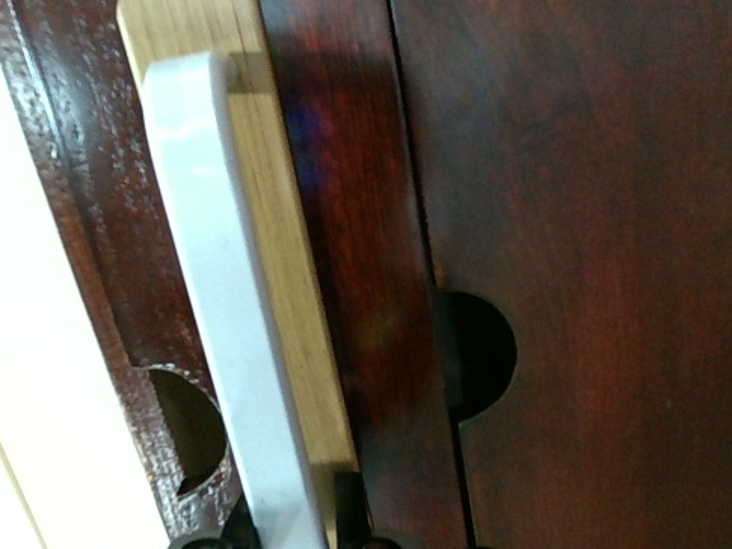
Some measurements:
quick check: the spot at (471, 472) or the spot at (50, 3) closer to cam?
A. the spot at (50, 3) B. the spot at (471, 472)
A.

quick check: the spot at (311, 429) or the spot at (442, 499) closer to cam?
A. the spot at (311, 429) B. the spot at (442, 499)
A.

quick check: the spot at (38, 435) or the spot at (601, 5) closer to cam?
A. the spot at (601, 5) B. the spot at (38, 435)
A.

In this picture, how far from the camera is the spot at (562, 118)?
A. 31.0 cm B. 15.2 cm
B.

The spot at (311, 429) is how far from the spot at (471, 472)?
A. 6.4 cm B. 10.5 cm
A.

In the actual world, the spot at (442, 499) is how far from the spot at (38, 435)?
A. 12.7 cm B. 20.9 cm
A.

